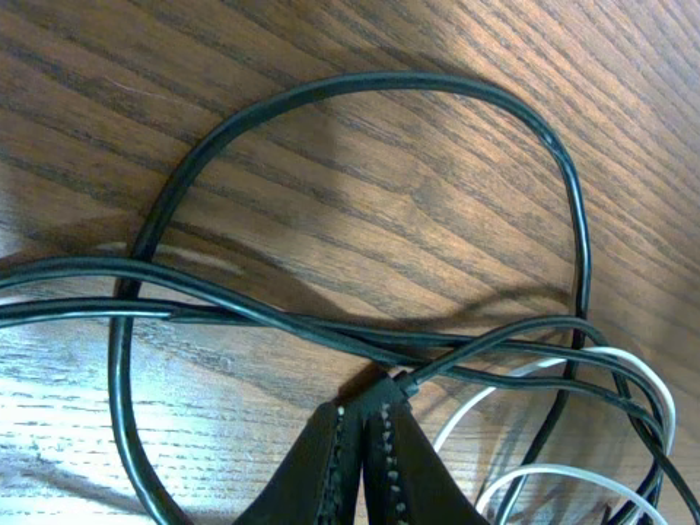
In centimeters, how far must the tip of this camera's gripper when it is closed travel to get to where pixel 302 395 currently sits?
4.9

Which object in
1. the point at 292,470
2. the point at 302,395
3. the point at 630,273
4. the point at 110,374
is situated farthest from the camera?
the point at 630,273

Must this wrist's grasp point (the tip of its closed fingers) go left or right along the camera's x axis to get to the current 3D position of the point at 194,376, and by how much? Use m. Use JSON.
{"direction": "left", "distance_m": 0.042}

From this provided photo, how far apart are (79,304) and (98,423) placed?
0.03m

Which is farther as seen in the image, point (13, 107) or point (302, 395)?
point (302, 395)

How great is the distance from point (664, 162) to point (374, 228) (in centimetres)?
13.7

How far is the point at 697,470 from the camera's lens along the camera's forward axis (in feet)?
0.95

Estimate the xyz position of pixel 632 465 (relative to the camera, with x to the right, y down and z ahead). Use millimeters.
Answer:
(152, 110, 248)

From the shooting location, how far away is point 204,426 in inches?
5.11

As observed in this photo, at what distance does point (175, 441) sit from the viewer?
12.7 centimetres

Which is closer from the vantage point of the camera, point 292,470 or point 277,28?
point 292,470

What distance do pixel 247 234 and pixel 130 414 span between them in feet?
0.17

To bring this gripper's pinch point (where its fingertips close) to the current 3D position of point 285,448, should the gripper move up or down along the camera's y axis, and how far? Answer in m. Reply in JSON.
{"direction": "down", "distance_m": 0.023}

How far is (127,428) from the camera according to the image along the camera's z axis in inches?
4.66

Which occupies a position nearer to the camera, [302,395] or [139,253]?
[139,253]

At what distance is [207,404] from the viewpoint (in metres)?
0.13

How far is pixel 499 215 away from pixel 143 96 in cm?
11.0

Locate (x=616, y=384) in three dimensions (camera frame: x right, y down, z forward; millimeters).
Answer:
(118, 54, 205)

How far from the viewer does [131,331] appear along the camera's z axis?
0.11 metres

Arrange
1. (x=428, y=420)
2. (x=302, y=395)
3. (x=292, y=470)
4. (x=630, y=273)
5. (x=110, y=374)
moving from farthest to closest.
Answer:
(x=630, y=273) → (x=428, y=420) → (x=302, y=395) → (x=110, y=374) → (x=292, y=470)

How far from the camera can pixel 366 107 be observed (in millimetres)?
125

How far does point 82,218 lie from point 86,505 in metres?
0.07

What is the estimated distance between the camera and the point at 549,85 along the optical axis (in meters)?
0.15

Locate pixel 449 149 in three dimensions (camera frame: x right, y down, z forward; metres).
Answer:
(0.030, -0.034, 0.141)

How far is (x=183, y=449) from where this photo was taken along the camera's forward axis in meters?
0.13

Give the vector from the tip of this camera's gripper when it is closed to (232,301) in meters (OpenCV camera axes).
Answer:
(-0.030, -0.024, 0.022)

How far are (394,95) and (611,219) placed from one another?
0.11 metres
